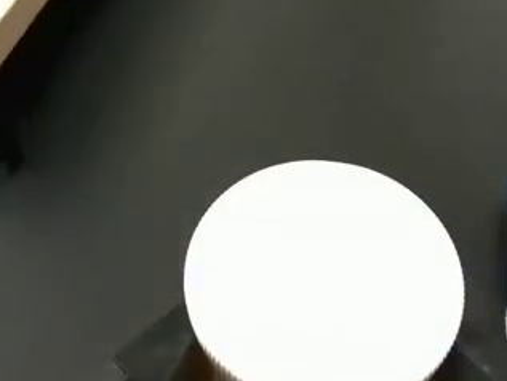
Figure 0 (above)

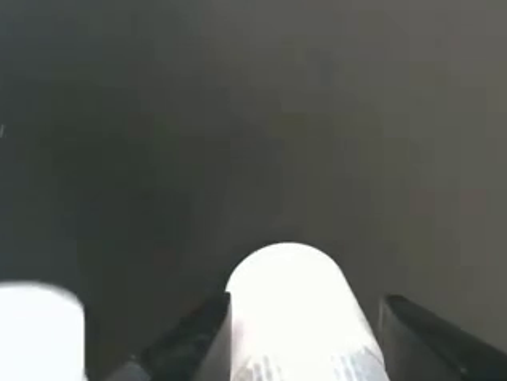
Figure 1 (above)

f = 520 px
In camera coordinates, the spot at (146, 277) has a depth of 139 mm.
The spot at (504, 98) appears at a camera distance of 147 mm.
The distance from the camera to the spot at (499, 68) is 143 mm.
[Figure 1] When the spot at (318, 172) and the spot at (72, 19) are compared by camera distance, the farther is the spot at (318, 172).
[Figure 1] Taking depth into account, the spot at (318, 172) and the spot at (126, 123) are 52 mm apart.
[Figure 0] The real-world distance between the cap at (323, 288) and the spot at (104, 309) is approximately 116 mm.
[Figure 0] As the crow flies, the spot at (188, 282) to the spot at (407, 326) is 34 mm.
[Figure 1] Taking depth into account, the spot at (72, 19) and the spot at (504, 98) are 115 mm apart.
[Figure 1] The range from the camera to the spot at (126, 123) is 125 mm.
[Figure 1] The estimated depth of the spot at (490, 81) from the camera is 144 mm.
